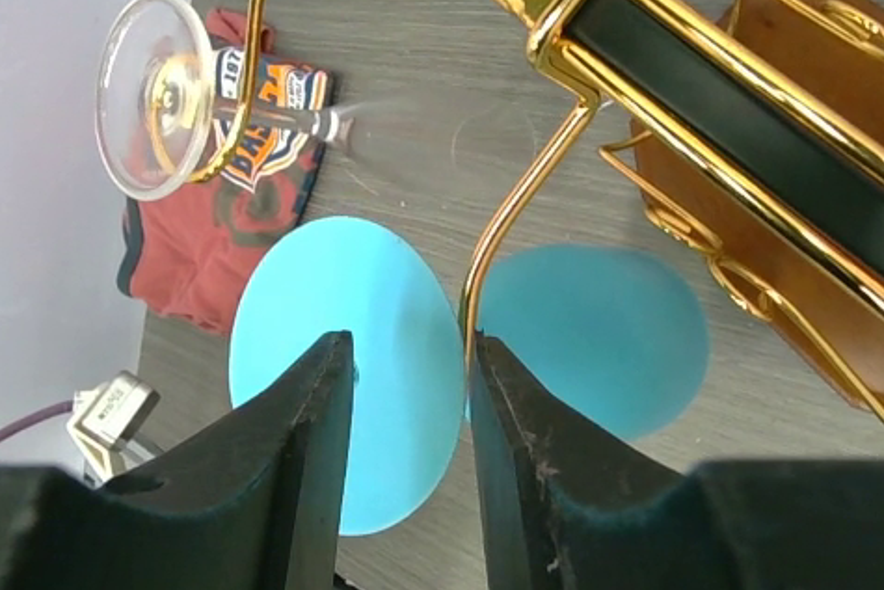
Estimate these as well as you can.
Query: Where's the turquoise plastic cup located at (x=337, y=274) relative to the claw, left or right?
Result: left
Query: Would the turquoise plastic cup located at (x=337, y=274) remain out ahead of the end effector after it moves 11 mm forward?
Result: Yes
